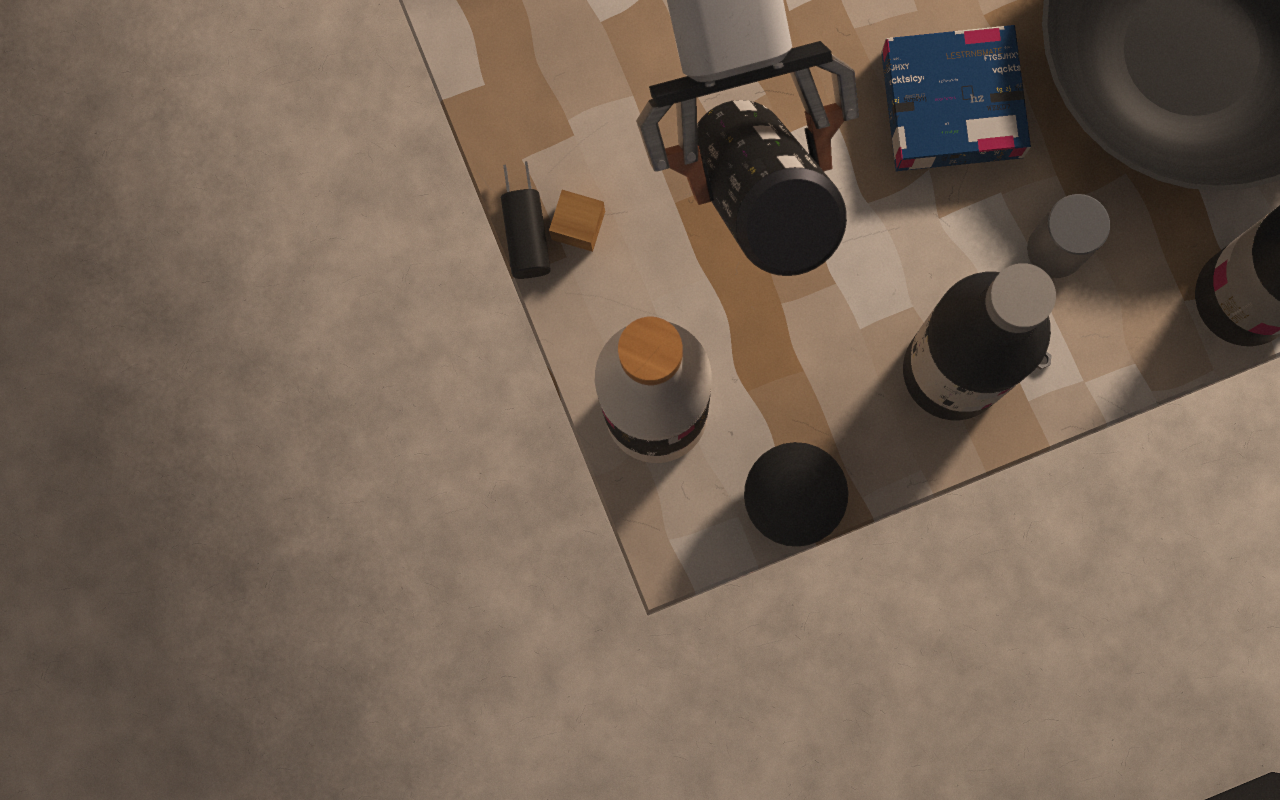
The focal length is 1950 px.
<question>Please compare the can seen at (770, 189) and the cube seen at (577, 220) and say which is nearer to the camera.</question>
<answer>The can.</answer>
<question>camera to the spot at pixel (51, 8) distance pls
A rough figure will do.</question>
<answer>207 centimeters.</answer>
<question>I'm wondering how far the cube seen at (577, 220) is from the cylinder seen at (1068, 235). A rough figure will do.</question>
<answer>28 centimeters.</answer>
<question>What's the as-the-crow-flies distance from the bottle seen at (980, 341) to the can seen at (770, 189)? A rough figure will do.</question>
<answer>14 centimeters.</answer>
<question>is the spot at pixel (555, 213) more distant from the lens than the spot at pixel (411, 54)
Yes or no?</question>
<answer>No.</answer>
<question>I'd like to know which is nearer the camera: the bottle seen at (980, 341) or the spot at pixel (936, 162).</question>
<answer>The bottle seen at (980, 341).</answer>
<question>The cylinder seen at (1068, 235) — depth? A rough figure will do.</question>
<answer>108 centimeters.</answer>
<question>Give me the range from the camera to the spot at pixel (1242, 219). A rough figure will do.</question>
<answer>114 centimeters.</answer>
